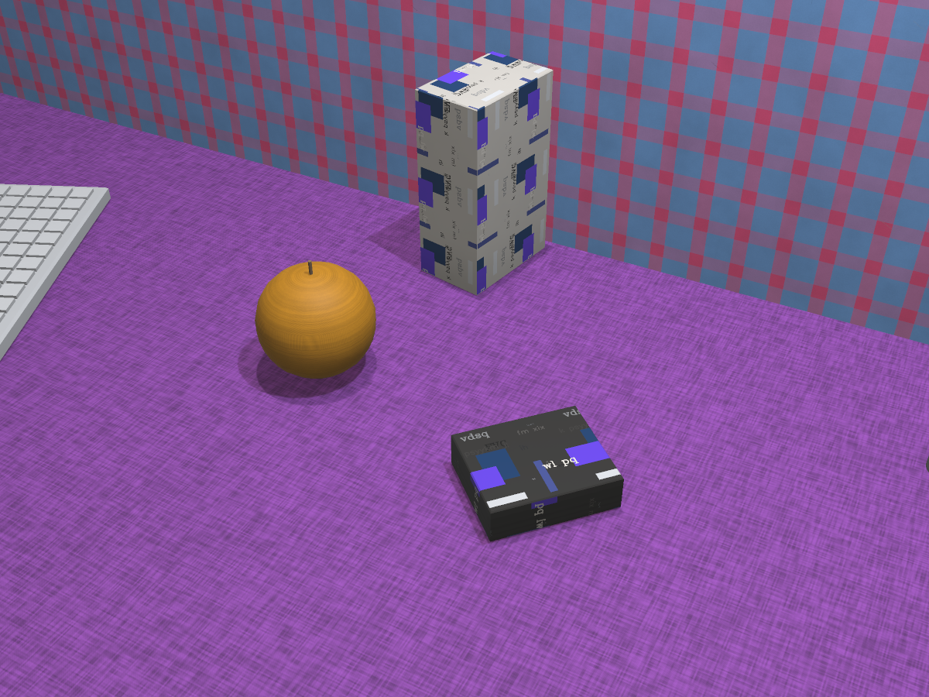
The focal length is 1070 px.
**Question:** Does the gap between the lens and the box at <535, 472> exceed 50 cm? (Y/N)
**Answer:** Y.

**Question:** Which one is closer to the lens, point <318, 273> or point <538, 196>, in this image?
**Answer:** Point <318, 273>, it seems.

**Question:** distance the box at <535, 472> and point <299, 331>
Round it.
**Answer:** Around 19 cm.

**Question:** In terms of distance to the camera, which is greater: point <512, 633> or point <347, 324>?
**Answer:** The farther one is point <347, 324>.

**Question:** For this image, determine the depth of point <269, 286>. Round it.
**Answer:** About 73 cm.

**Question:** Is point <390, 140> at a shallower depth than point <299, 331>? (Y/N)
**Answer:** N.

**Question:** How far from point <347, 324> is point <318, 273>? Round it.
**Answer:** About 4 cm, straight-line.

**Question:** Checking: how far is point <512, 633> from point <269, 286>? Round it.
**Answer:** Around 29 cm, point to point.

